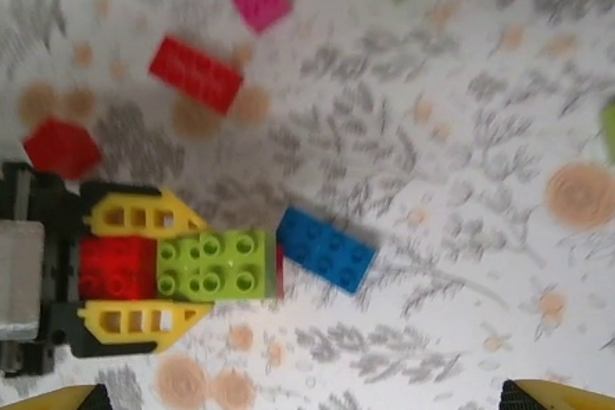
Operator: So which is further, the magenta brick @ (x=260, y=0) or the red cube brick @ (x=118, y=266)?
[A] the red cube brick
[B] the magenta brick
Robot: B
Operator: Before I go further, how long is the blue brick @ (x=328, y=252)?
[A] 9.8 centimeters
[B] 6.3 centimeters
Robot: B
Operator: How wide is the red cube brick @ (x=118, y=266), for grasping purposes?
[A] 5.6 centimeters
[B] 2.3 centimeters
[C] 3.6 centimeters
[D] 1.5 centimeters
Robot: C
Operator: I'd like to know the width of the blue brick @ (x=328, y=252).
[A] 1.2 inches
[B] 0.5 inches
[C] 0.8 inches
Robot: A
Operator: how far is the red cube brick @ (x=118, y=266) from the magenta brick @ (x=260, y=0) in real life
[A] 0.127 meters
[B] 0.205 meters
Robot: B
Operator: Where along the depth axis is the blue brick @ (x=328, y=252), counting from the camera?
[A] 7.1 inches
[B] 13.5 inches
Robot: B
